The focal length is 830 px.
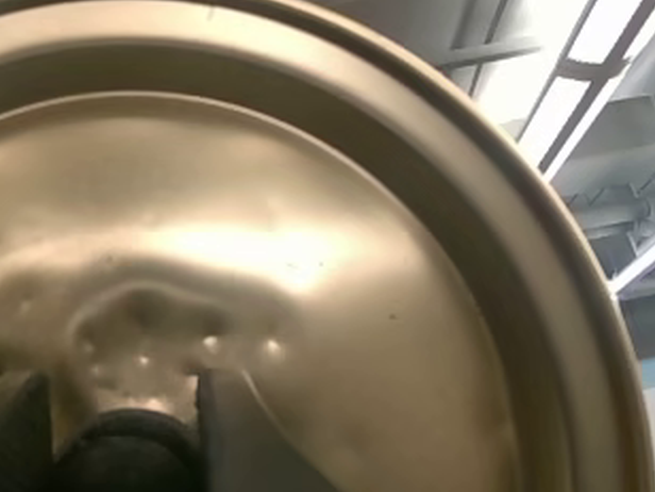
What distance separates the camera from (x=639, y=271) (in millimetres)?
4696

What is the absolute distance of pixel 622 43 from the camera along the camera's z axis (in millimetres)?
2243

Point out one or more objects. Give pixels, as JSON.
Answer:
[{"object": "golden lid", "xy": [371, 324]}]

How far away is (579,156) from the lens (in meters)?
4.074

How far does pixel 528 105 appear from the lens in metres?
2.794

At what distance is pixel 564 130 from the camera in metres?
2.696
